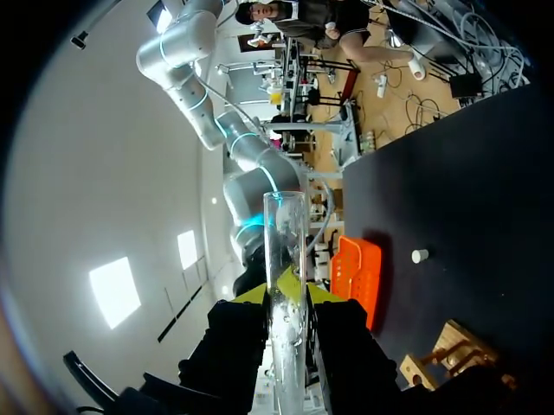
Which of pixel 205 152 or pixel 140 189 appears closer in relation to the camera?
pixel 140 189

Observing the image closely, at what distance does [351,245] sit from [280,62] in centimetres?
492.5

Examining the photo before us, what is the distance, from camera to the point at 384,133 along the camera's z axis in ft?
4.484

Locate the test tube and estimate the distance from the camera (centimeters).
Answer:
(284, 233), 9.5 centimeters

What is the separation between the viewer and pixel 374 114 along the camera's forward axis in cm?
146.5

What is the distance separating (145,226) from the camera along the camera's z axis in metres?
1.805

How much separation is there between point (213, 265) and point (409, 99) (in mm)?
4379

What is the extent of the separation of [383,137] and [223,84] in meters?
5.544

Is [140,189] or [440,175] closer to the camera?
[440,175]

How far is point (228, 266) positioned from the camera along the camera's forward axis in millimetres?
5000

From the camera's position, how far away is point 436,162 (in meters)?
0.205

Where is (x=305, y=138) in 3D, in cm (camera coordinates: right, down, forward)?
(49.3, -192.1, 424.3)

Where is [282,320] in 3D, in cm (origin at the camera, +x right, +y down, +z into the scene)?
(-0.2, 6.2, 9.8)

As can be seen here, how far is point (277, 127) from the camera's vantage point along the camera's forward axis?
7.052 feet

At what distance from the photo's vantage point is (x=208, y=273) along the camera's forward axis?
11.849 ft

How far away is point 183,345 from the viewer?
6.563 feet

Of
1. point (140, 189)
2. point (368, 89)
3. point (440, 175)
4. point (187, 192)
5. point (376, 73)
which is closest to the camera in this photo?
point (440, 175)

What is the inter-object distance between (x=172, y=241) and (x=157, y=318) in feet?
3.966
